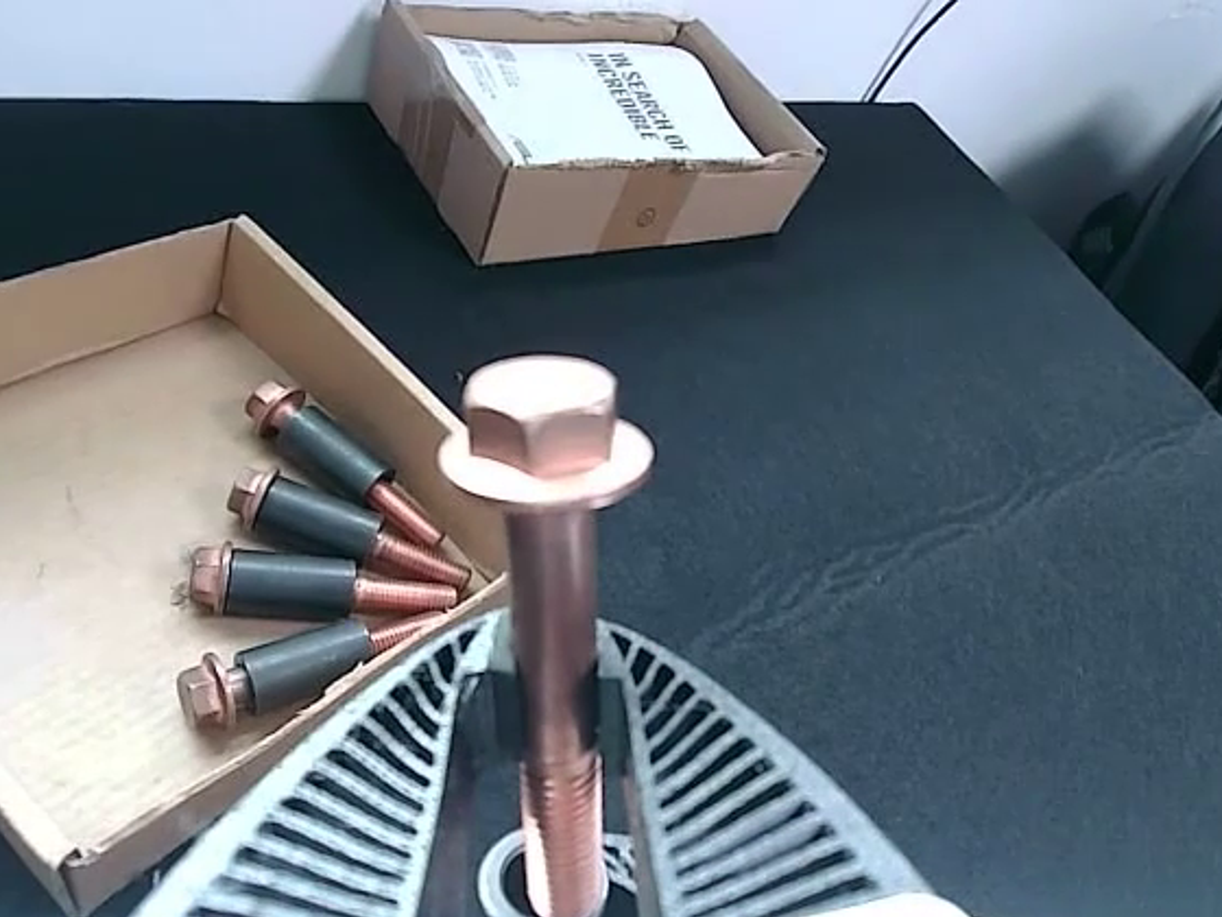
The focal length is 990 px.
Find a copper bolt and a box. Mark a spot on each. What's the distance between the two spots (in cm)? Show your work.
Copper bolt: at (273, 402), depth: about 30.7 cm
Box: at (511, 212), depth: about 40.5 cm
Gap in the image plane: about 10.7 cm
Depth gap = 40.5 - 30.7 = 9.8 cm
Distance = sqrt(gap in the image plane^2 + depth gap^2) = sqrt(10.7^2 + 9.8^2) = 14.5 cm
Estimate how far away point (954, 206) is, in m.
0.653
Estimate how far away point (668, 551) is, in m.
0.371
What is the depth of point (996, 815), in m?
0.360
